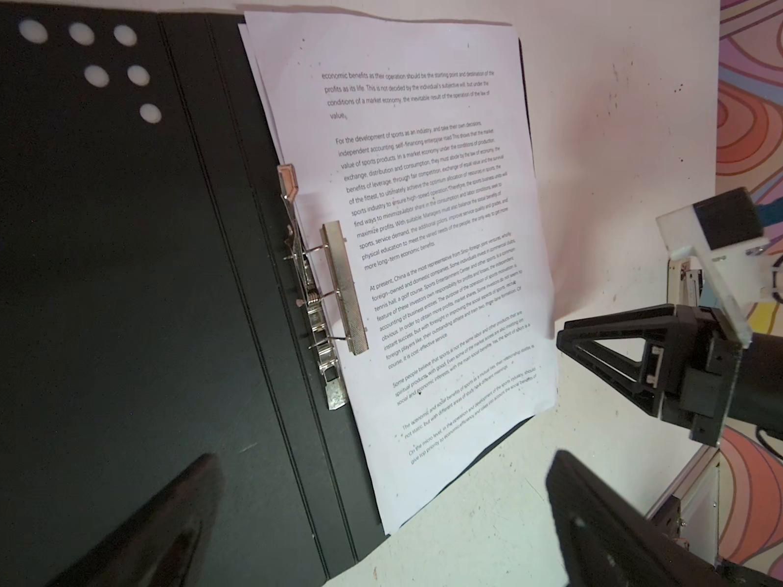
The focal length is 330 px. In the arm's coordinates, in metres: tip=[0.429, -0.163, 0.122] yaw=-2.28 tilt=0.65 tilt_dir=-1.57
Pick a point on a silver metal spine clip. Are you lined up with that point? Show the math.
Silver metal spine clip: pixel (339, 289)
Going straight down, the gripper lands at: (280, 375)
Offset right in the image ≈ 0.027 m
Offset up in the image ≈ 0.045 m
Image right, in the arm's axes = (cos(yaw), sin(yaw)) = (cos(-2.28), sin(-2.28)) = (-0.651, -0.759)
Image up, in the arm's axes = (-sin(yaw), cos(yaw)) = (0.759, -0.651)
Move = offset right × image right + offset up × image up = 0.027 × (-0.651, -0.759) + 0.045 × (0.759, -0.651) = (0.017, -0.050) m
Target = tip + move = (0.429, -0.163) + (0.017, -0.050) = (0.446, -0.213) m
Distance to move = √(0.017² + (-0.050)²) = 0.053 m
Lined up (within 0.02 m)? 0.053 ≥ 0.02, so no
